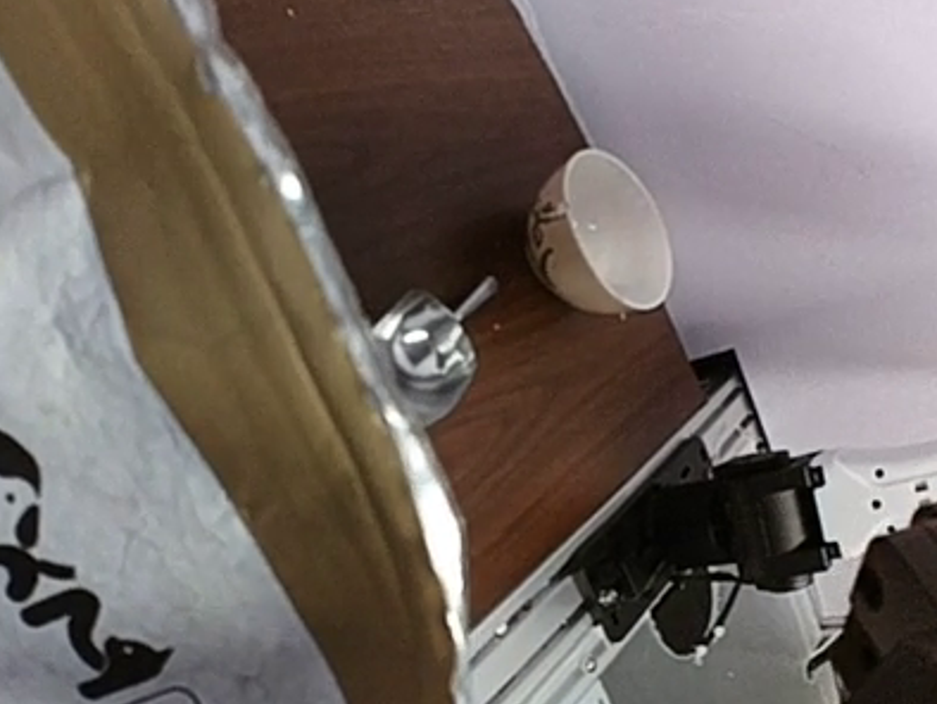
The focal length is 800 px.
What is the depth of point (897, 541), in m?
0.118
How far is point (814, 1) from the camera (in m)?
0.520
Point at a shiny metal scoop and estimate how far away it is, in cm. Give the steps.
Position in the image: (431, 353)
Edge pixels: (428, 293), (470, 384)
Span in pixels = √((470 − 428)² + (384 − 293)²) = 100 px
Real span ≈ 5.4 cm
Distance = focal length × real span / span in pixels = 800 × 5.4 / 100 = 43.2 cm
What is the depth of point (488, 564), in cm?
47.1
